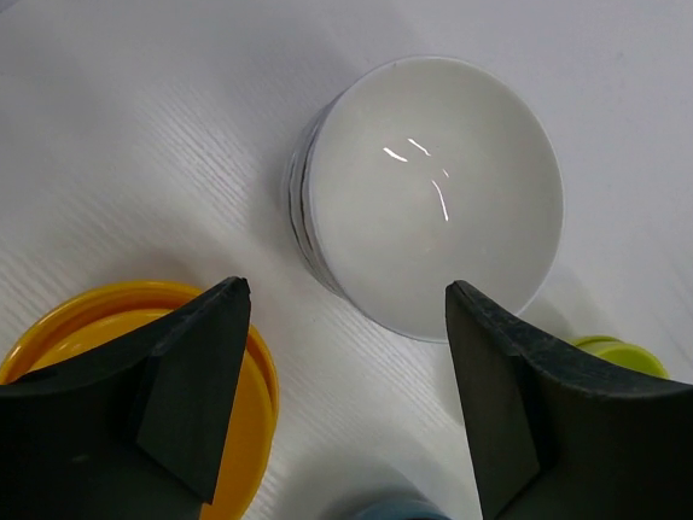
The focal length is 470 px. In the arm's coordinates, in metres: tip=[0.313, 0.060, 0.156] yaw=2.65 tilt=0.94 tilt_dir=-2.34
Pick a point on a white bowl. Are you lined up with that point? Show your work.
White bowl: at (389, 233)
Where the gripper would land, going straight down: (273, 264)
Gap right in the image ~ 0.068 m
Gap up in the image ~ 0.018 m
Image right, in the arm's axes = (cos(yaw), sin(yaw)) = (cos(2.65), sin(2.65)) = (-0.882, 0.472)
Image up, in the arm's axes = (-sin(yaw), cos(yaw)) = (-0.472, -0.882)
Move = gap right * image right + gap up * image up = 0.068 * (-0.882, 0.472) + 0.018 * (-0.472, -0.882) = (-0.068, 0.016) m
New position = tip + move = (0.313, 0.060) + (-0.068, 0.016) = (0.245, 0.076) m
Distance to move = sqrt((-0.068)**2 + 0.016**2) = 0.070 m
Lined up (within 0.02 m)? 0.070 >= 0.02, so no
